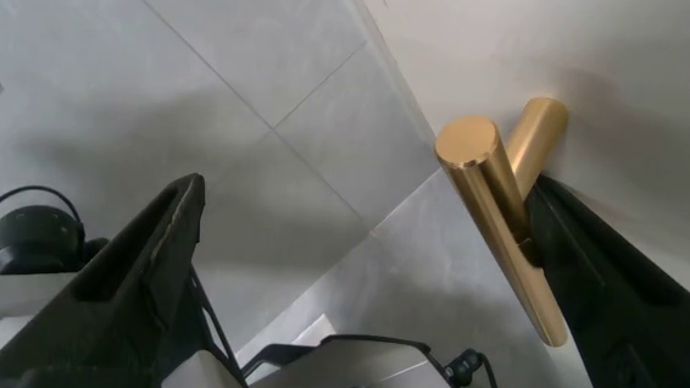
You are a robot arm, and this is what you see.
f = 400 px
Pixel (401, 170) from pixel (602, 127), distance in mm? Tell me briefly.
They're about 489 mm apart.
Please tell me the depth of pixel (645, 37) as seen from the camera. Use mm. Tell me briefly.
The camera is 243 mm from pixel (645, 37).
Which is the more distant of pixel (466, 23) and pixel (602, 127)? Tell me briefly.
The more distant is pixel (466, 23).
camera distance: pixel (360, 228) less than pixel (45, 0)? Reply YES or NO.
NO
Pixel (401, 170) — depth in mm? Tell me briefly.
Pixel (401, 170) sits about 828 mm away.
What's the 3D distance pixel (360, 228) to pixel (645, 37) in mm? Tell me briefly.
Roughly 697 mm in a straight line.
